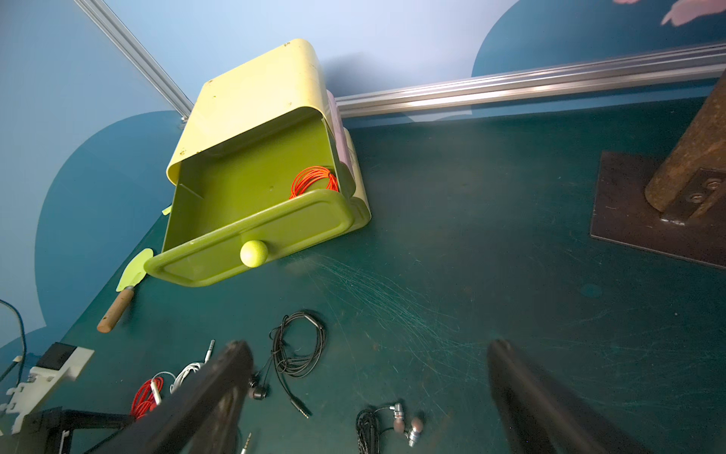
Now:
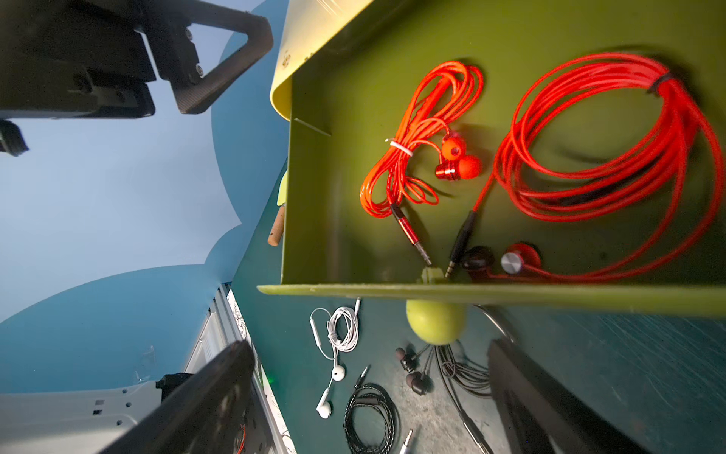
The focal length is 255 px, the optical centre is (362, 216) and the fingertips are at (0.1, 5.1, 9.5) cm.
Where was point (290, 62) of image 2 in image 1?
[186, 153]
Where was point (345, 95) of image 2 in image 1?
[216, 178]
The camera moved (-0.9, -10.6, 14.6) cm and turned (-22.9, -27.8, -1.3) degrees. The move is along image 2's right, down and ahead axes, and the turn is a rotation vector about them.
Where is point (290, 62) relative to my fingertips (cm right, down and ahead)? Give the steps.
In image 1: (186, 153)
Lens distortion: small, but non-square pixels can throw off triangulation
Estimated depth ~ 15.0 cm
Right of the camera ~ -4.2 cm
Down from the camera ~ -8.4 cm
From the fingertips = (right, down, depth) - fingertips = (-4.2, -8.4, 15.0) - (0.1, 5.1, 9.5) = (-4.3, -13.5, 5.5) cm
Would the fingertips close on that exact spot? no
